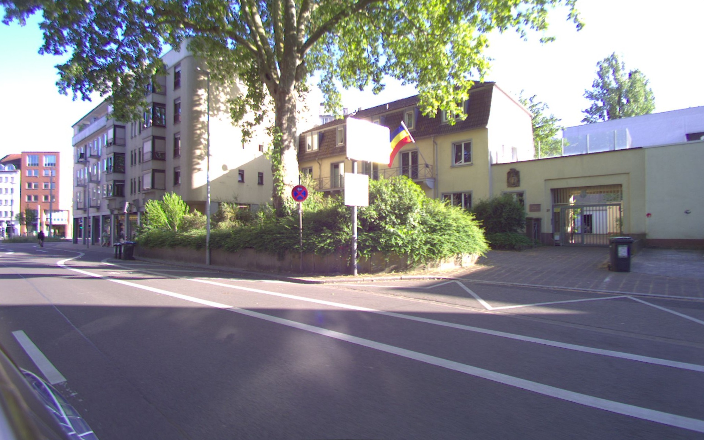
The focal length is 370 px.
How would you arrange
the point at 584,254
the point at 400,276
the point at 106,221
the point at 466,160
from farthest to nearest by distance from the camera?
the point at 106,221, the point at 466,160, the point at 584,254, the point at 400,276

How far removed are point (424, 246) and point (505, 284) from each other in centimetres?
277

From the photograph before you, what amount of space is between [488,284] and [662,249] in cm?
1259

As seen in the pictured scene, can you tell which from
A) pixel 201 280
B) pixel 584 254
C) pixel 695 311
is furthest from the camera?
pixel 584 254

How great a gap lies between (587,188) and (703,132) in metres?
31.4

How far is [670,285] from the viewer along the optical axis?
9297 mm

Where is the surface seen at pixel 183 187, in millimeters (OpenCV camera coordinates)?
(-12301, -2272, 27519)

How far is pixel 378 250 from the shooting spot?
12.2 meters

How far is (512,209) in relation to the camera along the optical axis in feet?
64.8

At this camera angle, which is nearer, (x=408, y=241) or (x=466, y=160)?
(x=408, y=241)

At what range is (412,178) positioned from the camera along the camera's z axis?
87.8 ft

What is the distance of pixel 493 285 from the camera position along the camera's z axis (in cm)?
1074

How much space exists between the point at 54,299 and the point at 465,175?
21409 mm

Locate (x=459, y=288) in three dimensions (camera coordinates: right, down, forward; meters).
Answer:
(3.27, 1.94, 10.54)

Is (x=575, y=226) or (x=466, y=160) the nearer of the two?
(x=575, y=226)

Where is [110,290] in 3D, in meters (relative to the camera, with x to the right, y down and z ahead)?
(-7.27, 2.16, 11.26)

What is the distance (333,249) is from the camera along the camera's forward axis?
40.8 feet

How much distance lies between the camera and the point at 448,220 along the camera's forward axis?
45.6 feet

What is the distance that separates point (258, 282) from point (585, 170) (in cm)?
1800

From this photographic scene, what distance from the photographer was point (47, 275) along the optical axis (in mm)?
16523

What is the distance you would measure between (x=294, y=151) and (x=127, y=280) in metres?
8.37

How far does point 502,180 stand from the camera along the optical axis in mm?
22557

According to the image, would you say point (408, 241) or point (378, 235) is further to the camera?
point (378, 235)
